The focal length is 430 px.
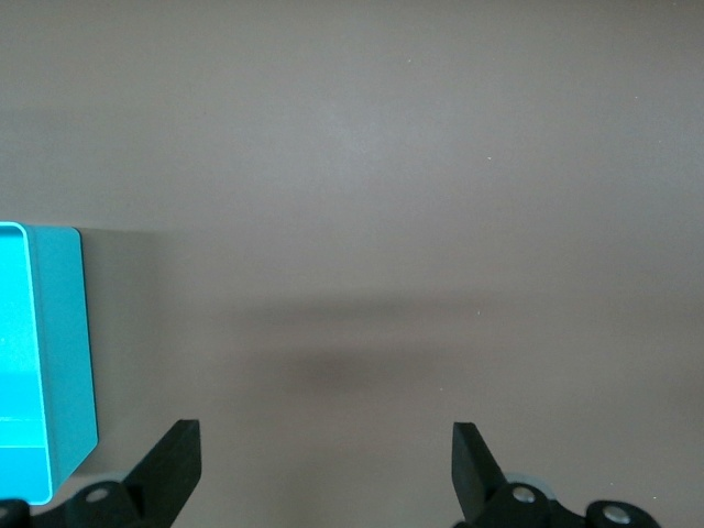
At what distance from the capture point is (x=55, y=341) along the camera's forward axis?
0.492 metres

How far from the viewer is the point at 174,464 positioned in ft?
0.422

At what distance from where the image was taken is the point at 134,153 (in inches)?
20.85

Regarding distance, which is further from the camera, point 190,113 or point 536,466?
point 536,466

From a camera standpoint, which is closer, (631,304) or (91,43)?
(91,43)

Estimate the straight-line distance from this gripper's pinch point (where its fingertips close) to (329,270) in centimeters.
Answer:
39.1

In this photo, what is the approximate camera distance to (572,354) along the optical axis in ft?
1.853

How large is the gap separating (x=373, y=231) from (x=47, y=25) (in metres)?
0.463

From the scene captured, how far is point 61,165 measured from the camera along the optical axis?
53.2cm

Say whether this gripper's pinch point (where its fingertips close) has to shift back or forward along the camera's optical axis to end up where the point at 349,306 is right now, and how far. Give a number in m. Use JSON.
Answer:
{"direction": "forward", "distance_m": 0.393}

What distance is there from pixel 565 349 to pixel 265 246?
418 millimetres

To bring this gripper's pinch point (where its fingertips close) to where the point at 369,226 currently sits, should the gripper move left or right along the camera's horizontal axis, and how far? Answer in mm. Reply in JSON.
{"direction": "right", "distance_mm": 28}

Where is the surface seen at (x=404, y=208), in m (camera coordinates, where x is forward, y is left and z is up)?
(0.538, -0.061, 0.076)

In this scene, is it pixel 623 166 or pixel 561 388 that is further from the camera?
pixel 561 388

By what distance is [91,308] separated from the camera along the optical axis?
0.560 meters

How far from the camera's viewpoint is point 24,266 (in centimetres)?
54.9

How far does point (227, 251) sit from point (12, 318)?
0.992ft

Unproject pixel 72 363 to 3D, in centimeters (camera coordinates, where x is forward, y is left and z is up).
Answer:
(52.5, 35.2, -11.8)

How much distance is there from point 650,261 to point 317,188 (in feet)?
1.440

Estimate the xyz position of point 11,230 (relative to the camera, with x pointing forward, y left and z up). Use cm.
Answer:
(50.5, 41.1, 4.6)

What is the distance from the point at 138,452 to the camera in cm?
59.0

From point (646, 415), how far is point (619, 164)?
0.341 metres

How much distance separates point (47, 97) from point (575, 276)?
701 millimetres

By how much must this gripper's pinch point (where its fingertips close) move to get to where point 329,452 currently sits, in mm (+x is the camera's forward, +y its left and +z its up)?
(423, 26, -192)

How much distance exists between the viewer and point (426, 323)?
560 millimetres
